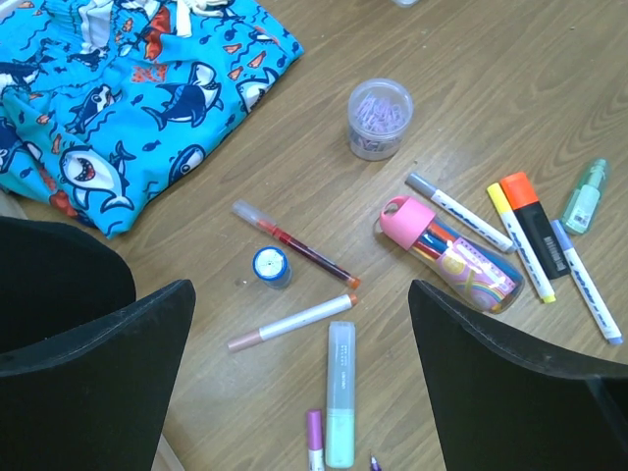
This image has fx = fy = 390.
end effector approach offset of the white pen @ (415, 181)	20.6 cm
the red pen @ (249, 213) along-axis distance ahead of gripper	17.7 cm
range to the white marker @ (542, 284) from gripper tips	29.6 cm
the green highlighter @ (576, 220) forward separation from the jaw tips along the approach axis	16.5 cm
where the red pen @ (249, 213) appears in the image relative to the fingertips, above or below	above
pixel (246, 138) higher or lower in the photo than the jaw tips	higher
